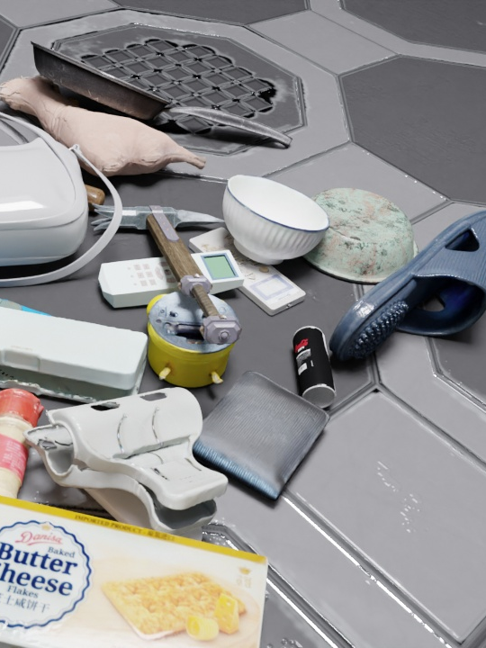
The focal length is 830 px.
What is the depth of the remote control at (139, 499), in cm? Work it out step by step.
Edges: (79, 474), (216, 512)
True span parallel to the image plane ~ 11.1 cm
Apparent span = sqrt((216 - 79)**2 + (512 - 474)**2) = 142 px
Distance = focal length * true span / apparent span = 830 * 11.1 / 142 = 64.9 cm
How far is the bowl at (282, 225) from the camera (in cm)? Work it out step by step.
Edges: (223, 218), (328, 219)
True span parallel to the image plane ~ 11.3 cm
Apparent span = sqrt((328 - 223)**2 + (219 - 218)**2) = 105 px
Distance = focal length * true span / apparent span = 830 * 11.3 / 105 = 89.3 cm
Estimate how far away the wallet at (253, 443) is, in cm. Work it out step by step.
Edges: (213, 407), (304, 458)
True span parallel to the image plane ~ 8.9 cm
Apparent span = sqrt((304 - 213)**2 + (458 - 407)**2) = 104 px
Distance = focal length * true span / apparent span = 830 * 8.9 / 104 = 71.0 cm
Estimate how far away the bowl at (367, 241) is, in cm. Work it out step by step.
Edges: (306, 254), (416, 254)
True span parallel to the image plane ~ 12.6 cm
Apparent span = 416 - 306 = 110 px
Distance = focal length * true span / apparent span = 830 * 12.6 / 110 = 95.1 cm
